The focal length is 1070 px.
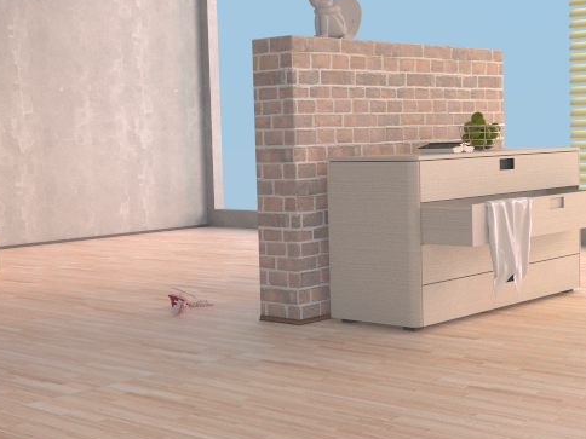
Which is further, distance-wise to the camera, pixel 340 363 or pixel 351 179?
pixel 351 179

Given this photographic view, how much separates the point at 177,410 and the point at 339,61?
1.77 m

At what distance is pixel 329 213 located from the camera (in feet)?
12.9

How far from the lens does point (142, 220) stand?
317 inches

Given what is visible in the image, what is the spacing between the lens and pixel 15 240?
7256mm

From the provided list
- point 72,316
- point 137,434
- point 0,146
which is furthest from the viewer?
point 0,146

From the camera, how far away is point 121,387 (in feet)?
9.94

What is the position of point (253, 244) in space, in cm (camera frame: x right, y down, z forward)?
(-26, 17, 695)

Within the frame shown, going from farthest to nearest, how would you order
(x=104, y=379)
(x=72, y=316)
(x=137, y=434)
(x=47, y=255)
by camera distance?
1. (x=47, y=255)
2. (x=72, y=316)
3. (x=104, y=379)
4. (x=137, y=434)

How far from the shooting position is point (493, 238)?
362 cm

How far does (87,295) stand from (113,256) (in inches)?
63.7

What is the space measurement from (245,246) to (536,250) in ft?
9.55

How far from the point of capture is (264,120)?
3.99 metres

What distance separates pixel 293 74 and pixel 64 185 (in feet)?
13.1

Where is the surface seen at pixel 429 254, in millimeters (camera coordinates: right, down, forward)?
(475, 123, 3747)

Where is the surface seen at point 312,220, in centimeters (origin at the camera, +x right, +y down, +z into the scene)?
(7, 0, 398)

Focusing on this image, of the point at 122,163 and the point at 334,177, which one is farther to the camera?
the point at 122,163

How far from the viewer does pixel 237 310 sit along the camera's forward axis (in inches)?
171

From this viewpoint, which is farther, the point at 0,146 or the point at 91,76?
the point at 91,76

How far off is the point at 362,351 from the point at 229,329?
65cm

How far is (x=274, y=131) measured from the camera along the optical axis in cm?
396

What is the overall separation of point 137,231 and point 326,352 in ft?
15.6

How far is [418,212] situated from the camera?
370 cm
